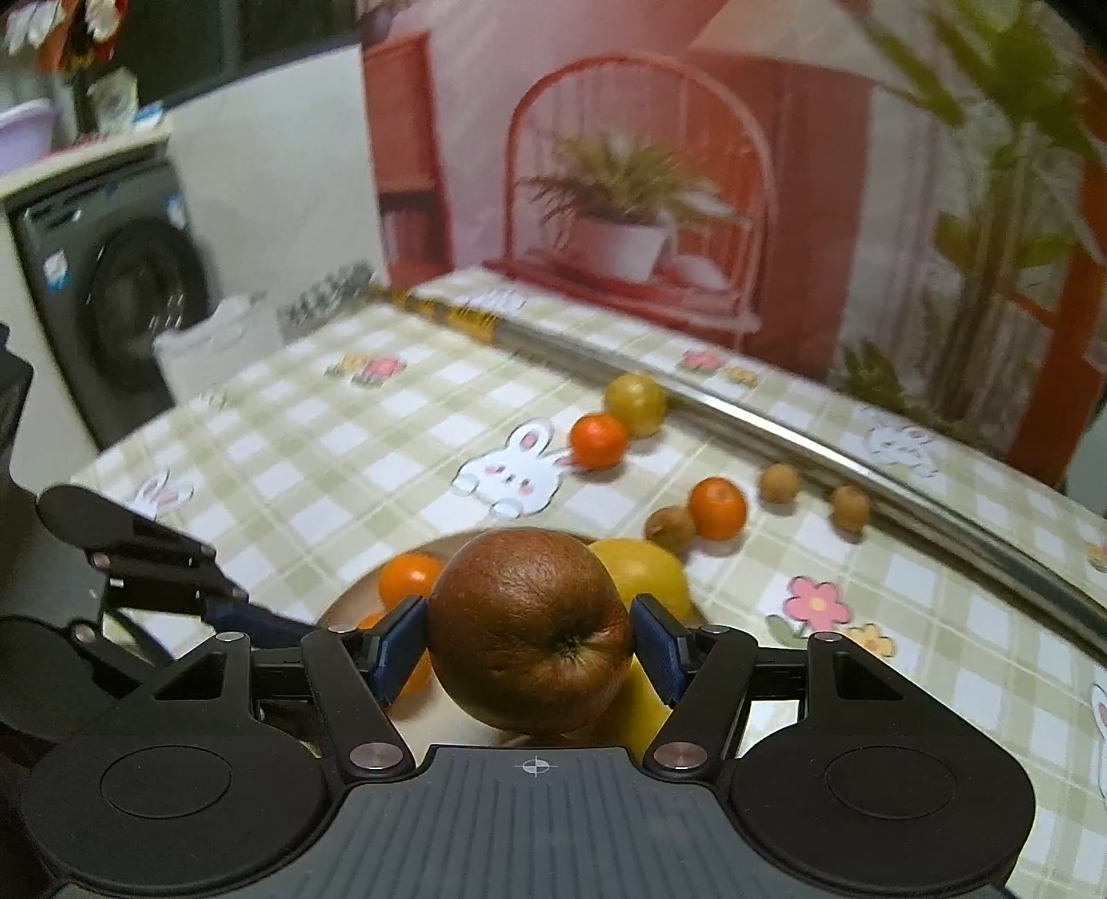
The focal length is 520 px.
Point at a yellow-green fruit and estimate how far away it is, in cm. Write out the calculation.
Position in the image: (636, 397)
Opposite edges: (615, 380), (660, 427)
Size in pixels = √((660 − 615)² + (427 − 380)²) = 65 px
Physical size ≈ 4.7 cm
Distance = focal length × physical size / size in pixels = 520 × 4.7 / 65 = 37.6 cm
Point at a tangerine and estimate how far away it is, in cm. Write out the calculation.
Position in the image: (717, 503)
Opposite edges: (717, 477), (717, 540)
Size in pixels = 540 − 477 = 63 px
Physical size ≈ 3.8 cm
Distance = focal length × physical size / size in pixels = 520 × 3.8 / 63 = 31.4 cm
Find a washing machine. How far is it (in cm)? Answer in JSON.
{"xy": [113, 270], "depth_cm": 96.7}
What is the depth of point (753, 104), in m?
0.47
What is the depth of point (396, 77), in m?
0.71
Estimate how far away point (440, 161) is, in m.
0.80
